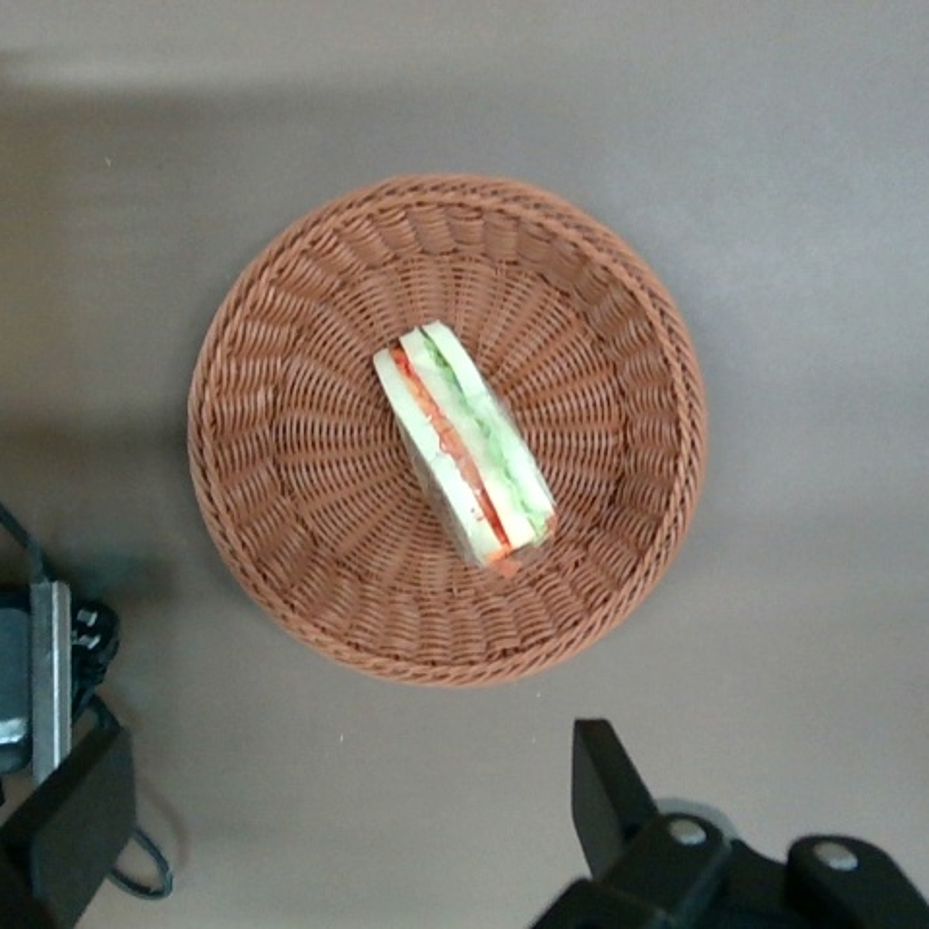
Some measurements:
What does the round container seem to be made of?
It seems to be made of woven wicker or a wicker-like material.
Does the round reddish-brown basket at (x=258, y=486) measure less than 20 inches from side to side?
yes
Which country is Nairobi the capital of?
Kenya
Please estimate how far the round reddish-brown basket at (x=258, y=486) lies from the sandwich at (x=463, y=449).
5.7 inches
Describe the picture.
A sandwich lies in a round woven basket on a grey surface, with black gripper parts and some cables near the lower edges.
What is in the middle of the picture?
It is a wrapped sandwich with white bread and red and green filling.
